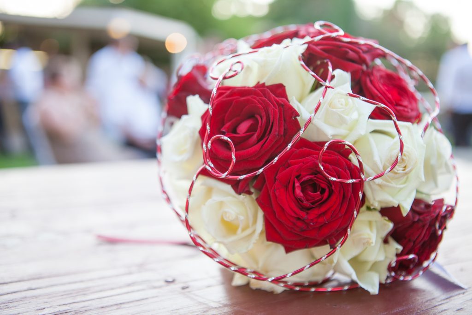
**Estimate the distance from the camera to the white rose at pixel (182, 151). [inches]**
18.8

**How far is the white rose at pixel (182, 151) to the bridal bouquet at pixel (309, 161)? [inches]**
4.3

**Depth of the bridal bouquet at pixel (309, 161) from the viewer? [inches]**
16.5

